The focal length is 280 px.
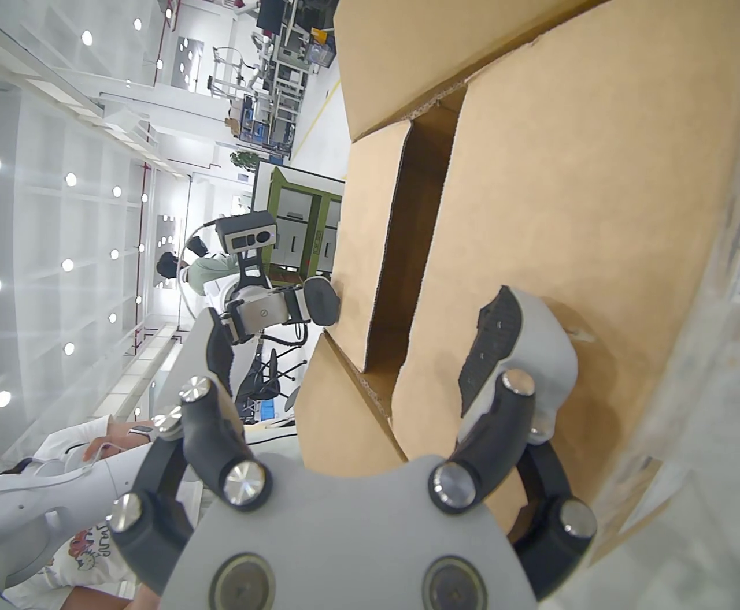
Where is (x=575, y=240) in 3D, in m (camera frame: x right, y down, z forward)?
(0.075, -0.020, 0.092)

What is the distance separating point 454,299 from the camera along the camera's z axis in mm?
144

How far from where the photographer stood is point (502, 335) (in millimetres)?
86

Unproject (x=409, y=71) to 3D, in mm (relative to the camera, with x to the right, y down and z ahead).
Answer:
(33, -153, 180)

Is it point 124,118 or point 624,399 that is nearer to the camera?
point 624,399

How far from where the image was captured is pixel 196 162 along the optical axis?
5653 mm

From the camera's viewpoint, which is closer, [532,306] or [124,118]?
[532,306]

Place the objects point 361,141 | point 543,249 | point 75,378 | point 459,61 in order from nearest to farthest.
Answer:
point 543,249 < point 459,61 < point 361,141 < point 75,378

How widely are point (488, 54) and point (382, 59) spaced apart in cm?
11.6

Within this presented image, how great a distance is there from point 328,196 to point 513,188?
1.572m

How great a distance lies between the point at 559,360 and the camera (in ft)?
0.252

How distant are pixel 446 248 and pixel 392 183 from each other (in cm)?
9.9

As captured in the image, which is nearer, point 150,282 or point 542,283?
point 542,283

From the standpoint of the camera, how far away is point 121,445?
19.87 inches

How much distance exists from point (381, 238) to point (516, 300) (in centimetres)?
15.9

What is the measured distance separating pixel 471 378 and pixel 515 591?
2.10 inches

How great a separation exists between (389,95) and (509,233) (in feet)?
0.553

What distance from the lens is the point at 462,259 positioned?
14.0 cm

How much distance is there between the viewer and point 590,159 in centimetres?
8.7

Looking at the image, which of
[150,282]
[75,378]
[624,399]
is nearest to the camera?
[624,399]

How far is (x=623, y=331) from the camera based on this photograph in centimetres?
7.9

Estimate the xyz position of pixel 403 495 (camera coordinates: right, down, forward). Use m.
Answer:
(0.009, 0.042, 0.057)

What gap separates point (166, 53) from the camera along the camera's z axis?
473.4 cm
